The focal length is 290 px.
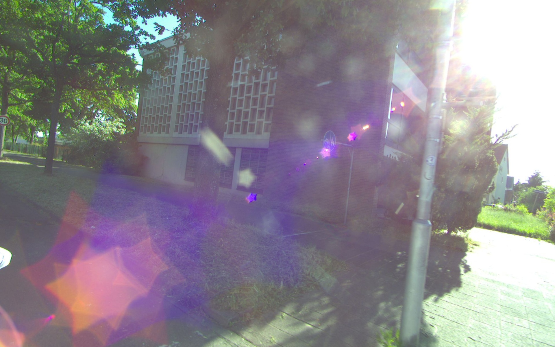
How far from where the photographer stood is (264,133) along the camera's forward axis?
49.4ft

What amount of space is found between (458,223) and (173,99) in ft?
62.6

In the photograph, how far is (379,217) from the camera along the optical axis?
444 inches

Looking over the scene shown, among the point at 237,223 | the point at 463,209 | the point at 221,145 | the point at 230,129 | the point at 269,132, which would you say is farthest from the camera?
the point at 230,129

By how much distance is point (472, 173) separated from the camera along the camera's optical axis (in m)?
8.51

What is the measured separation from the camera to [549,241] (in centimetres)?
1168

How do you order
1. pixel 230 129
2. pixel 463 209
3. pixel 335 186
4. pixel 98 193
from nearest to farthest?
pixel 463 209, pixel 98 193, pixel 335 186, pixel 230 129

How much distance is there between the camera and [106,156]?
21.9m

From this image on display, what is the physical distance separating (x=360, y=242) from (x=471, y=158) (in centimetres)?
421

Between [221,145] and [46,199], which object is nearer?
[221,145]

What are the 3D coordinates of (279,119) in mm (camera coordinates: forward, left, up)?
(14250, -57, 2946)

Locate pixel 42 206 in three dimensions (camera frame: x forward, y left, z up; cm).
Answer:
(741, 614, -62)

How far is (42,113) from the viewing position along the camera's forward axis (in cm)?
3390

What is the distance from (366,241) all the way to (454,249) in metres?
2.43

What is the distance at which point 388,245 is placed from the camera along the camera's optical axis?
7.31 meters

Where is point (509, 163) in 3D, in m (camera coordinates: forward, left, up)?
(41.71, -33.69, 2.48)

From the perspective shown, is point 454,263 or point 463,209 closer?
point 454,263

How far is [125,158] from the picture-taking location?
864 inches

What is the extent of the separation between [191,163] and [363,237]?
46.0 feet

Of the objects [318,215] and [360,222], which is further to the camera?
[318,215]

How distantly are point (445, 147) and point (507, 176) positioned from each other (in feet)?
170

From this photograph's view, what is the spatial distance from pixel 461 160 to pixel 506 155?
137 ft

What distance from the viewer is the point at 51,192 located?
29.0 feet
